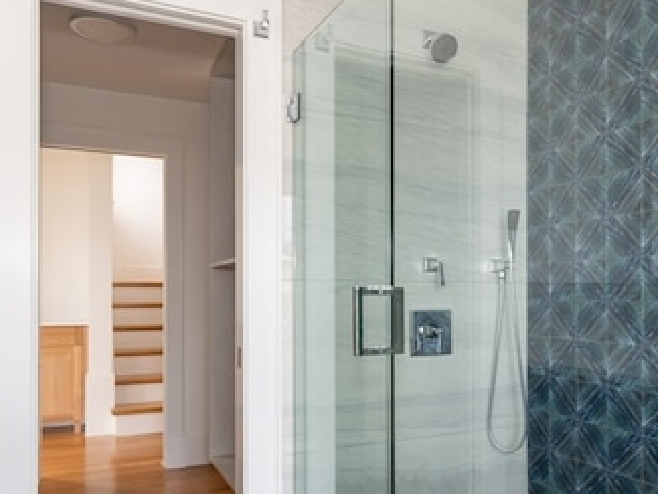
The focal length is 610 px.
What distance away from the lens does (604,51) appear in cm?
179

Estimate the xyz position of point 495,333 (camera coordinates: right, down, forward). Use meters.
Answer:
(0.54, 0.28, 1.90)

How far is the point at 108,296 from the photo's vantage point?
18.4 ft

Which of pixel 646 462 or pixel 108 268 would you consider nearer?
pixel 646 462

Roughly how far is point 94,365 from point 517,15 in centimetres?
468

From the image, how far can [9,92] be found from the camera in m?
1.95

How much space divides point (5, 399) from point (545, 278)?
64.9 inches

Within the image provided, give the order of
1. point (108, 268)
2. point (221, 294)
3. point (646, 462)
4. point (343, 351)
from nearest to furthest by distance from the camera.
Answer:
point (646, 462)
point (343, 351)
point (221, 294)
point (108, 268)

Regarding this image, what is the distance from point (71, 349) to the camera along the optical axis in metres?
5.48

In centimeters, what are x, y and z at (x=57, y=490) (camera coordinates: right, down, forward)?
(-159, 146, 381)

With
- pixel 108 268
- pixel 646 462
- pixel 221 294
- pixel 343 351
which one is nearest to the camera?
pixel 646 462

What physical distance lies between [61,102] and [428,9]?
3.08 meters

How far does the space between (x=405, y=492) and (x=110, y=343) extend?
14.1 feet

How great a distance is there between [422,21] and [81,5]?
3.63 feet

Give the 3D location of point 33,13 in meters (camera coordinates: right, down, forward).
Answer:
(-0.87, -0.70, 2.01)

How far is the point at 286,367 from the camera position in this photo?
2231mm

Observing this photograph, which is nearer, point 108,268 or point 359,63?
point 359,63

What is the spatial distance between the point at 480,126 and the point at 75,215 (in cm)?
474

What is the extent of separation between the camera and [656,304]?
1.65m

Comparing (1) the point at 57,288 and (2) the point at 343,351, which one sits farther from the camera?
(1) the point at 57,288

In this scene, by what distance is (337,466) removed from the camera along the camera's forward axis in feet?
6.84

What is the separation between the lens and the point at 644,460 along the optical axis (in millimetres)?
1724

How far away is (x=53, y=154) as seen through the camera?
19.1 feet
